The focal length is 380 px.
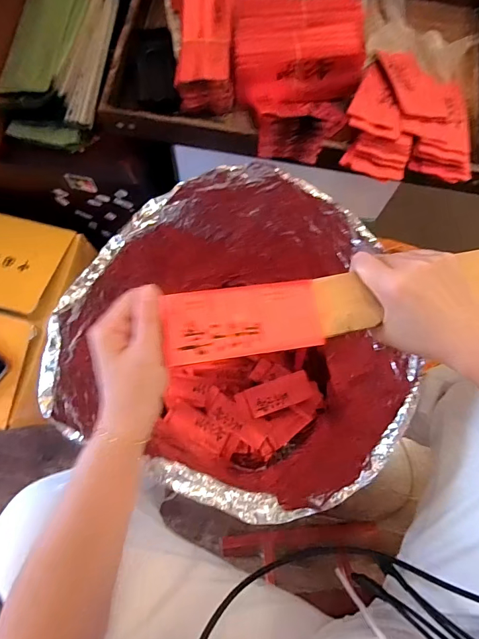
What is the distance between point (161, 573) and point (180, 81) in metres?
0.53

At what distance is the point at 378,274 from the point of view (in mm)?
306

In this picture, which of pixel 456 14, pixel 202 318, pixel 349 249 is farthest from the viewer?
pixel 456 14

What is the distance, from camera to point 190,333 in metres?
0.29

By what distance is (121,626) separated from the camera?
35.6 cm

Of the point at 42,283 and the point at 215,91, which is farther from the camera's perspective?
the point at 42,283

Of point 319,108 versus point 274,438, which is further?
point 274,438

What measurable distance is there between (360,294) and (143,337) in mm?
179

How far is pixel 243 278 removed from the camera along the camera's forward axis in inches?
30.01

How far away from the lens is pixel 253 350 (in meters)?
0.30

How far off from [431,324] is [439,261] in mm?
50

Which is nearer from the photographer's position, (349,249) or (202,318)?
(202,318)

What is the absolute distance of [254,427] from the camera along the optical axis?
0.72 meters

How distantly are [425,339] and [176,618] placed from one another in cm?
35.7

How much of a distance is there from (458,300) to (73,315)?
367mm

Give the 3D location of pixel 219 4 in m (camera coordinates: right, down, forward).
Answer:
(-0.025, -0.382, 0.466)

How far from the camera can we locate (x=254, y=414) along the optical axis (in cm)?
69.2

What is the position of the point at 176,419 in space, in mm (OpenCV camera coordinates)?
(-125, 199, 759)

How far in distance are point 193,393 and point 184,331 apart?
506 mm

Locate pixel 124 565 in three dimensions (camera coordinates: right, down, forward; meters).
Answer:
(-0.112, 0.241, 0.376)

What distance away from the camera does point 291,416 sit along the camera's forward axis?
730 mm

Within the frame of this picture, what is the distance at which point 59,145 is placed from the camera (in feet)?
1.63

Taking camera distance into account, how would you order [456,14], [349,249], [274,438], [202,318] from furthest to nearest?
1. [274,438]
2. [456,14]
3. [349,249]
4. [202,318]
